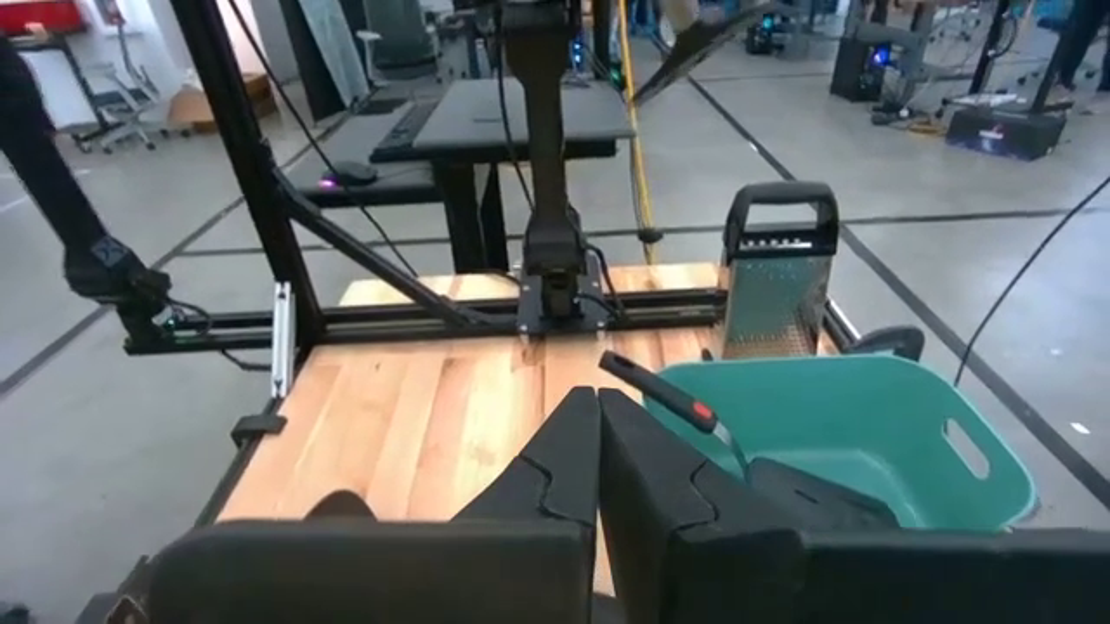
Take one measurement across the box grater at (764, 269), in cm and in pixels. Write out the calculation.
Physical span ~ 11.6 cm
Edge pixels: (723, 266), (828, 275)
Span in the image = sqrt((828 - 723)**2 + (275 - 266)**2) = 105 px
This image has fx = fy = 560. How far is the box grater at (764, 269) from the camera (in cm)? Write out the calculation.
Depth = focal length * physical span / span in the image = 560 * 11.6 / 105 = 61.9 cm
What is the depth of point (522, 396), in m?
0.702
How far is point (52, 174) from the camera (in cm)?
66.5
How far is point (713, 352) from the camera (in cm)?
73.7
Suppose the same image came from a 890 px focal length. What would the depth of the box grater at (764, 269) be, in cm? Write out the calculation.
Depth = focal length * physical span / span in the image = 890 * 11.6 / 105 = 98.3 cm
